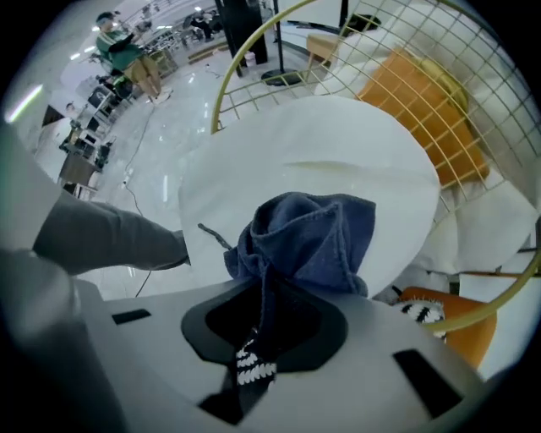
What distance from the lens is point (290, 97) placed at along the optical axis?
2.821 feet

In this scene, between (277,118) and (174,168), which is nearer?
(277,118)

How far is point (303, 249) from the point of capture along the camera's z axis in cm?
9.6

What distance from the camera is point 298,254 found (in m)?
0.10

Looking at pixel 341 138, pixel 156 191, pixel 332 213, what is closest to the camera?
pixel 332 213

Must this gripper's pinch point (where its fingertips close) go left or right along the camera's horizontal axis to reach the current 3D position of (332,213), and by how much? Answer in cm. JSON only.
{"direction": "right", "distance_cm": 5.5}

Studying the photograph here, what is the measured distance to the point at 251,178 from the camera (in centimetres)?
19.4

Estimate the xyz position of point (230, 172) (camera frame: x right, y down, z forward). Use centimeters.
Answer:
(-6.7, -6.8, 19.9)

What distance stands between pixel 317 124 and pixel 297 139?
0.05 metres

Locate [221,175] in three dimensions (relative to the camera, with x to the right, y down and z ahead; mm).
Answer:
(-84, -65, 201)

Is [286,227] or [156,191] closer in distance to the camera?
[286,227]

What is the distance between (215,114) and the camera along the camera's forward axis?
0.634 ft

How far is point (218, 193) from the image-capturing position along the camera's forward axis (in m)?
0.20

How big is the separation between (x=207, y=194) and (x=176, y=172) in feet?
2.93

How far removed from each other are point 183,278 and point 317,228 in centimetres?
96.3

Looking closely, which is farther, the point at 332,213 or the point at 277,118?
the point at 277,118

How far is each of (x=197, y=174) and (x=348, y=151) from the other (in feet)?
0.86

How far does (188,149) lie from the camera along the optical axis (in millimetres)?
839

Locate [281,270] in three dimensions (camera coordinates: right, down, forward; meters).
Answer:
(0.008, 0.044, 0.095)

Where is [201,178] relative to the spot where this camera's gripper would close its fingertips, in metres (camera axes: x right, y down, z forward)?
(-0.117, -0.116, 0.101)

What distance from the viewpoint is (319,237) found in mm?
95

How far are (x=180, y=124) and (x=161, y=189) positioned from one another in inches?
26.96

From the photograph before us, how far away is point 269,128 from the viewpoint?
0.19 metres

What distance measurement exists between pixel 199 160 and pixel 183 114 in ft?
4.63

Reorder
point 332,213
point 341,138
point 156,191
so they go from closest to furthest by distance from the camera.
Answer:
point 332,213, point 341,138, point 156,191

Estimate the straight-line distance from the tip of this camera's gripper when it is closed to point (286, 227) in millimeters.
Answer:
48
